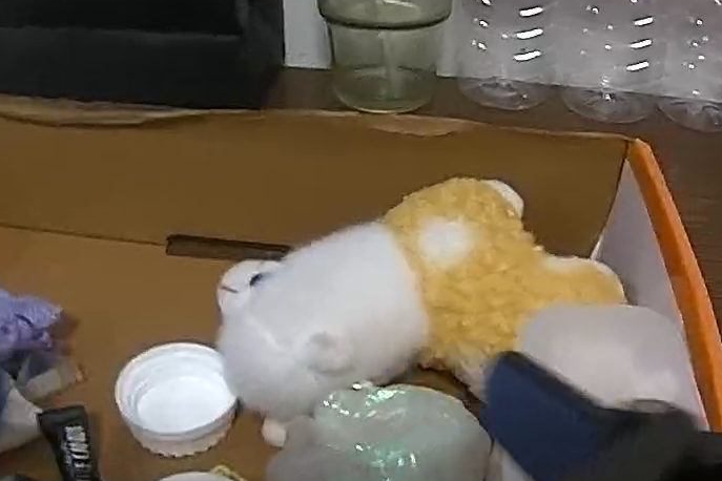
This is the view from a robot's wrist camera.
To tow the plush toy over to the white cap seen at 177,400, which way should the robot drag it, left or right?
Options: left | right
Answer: left
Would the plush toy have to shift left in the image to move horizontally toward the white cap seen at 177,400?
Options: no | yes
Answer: yes
